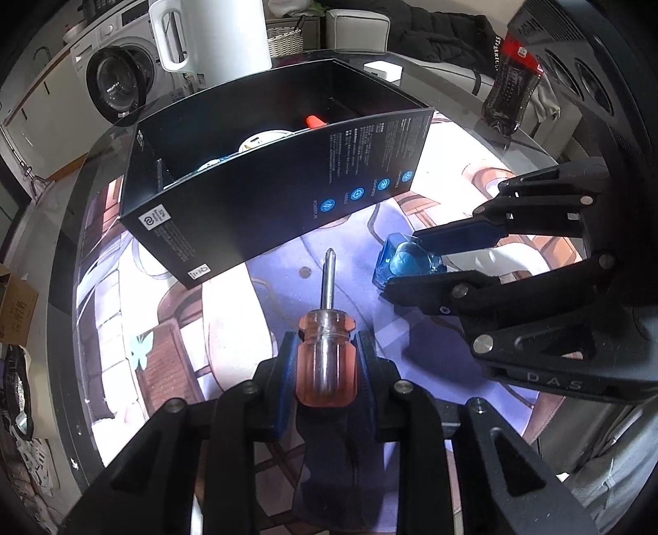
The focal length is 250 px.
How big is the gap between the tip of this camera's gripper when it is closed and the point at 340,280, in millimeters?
36

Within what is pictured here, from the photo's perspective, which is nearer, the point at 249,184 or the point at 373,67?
the point at 249,184

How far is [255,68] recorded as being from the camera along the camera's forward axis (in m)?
0.32

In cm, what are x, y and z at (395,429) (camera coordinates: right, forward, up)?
(2.1, 6.6, -4.9)

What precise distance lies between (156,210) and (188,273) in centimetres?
5.2

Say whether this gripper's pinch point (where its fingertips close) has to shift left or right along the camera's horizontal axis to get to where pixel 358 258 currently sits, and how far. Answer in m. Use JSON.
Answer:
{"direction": "right", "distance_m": 0.019}

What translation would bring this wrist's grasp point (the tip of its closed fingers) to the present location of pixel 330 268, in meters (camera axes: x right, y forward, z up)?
(0.002, 0.008, 0.038)

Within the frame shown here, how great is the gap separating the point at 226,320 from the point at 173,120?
15.9 centimetres

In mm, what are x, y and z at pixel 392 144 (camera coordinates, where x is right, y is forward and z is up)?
(38, 130, 75)

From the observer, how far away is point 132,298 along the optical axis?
141 mm

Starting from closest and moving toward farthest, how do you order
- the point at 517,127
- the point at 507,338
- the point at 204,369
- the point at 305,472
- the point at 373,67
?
the point at 507,338 < the point at 305,472 < the point at 204,369 < the point at 517,127 < the point at 373,67

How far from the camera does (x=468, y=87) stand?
0.69 metres

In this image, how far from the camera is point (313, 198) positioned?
13.8 cm

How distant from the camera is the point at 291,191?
0.12 m

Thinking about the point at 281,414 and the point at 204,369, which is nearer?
the point at 281,414

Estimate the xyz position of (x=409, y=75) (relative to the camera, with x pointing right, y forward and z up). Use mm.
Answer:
(153, 343, 368)

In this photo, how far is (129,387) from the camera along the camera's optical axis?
112 millimetres

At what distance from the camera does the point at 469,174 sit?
19.8 centimetres

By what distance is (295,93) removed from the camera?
7.06 inches

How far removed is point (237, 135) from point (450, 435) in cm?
24.5

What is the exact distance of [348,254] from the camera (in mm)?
156

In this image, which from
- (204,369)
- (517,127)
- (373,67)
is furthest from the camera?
(373,67)

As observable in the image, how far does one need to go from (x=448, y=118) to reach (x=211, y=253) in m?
0.31

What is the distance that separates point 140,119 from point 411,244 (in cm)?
50.4

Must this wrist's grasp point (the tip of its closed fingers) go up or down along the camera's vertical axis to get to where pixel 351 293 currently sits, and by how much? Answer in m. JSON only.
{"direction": "up", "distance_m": 0.024}

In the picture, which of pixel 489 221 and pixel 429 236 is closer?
pixel 489 221

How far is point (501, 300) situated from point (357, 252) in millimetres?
97
